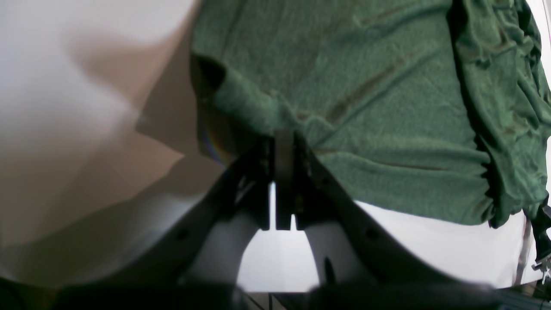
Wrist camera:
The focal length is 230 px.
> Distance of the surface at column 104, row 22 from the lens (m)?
0.094
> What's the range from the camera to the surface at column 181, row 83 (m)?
0.110
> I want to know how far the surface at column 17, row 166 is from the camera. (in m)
0.083
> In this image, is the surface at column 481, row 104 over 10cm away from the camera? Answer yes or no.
yes
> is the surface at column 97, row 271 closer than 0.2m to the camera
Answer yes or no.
yes
